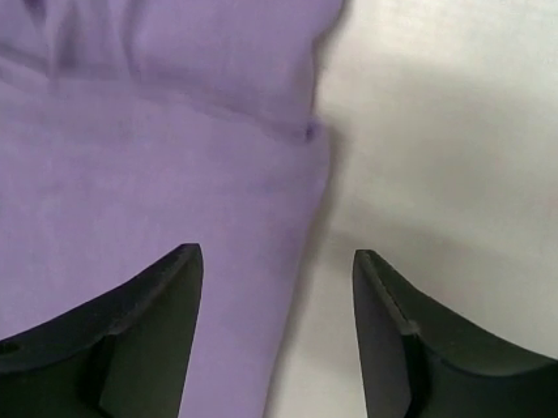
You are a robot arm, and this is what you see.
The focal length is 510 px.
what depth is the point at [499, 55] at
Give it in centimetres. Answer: The camera is 18.9 centimetres from the point at [499, 55].
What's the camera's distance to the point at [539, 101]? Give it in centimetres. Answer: 18.8 centimetres, roughly.
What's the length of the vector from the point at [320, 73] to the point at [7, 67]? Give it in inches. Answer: Approximately 6.8 inches.
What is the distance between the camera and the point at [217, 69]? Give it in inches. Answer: Somewhere near 9.1 inches.
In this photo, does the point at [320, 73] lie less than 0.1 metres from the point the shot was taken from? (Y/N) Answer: N
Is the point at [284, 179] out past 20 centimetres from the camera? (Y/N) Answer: Y
